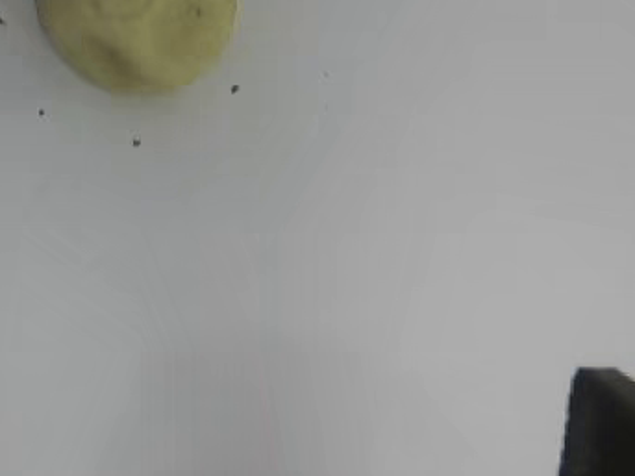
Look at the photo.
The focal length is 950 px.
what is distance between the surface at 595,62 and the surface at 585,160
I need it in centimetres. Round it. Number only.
3
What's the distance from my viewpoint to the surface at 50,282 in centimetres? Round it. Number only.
32
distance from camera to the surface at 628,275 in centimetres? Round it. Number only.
33
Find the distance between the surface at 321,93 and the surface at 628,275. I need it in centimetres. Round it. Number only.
12
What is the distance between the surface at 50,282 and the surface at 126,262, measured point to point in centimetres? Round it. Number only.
3
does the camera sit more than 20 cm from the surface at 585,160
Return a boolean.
True
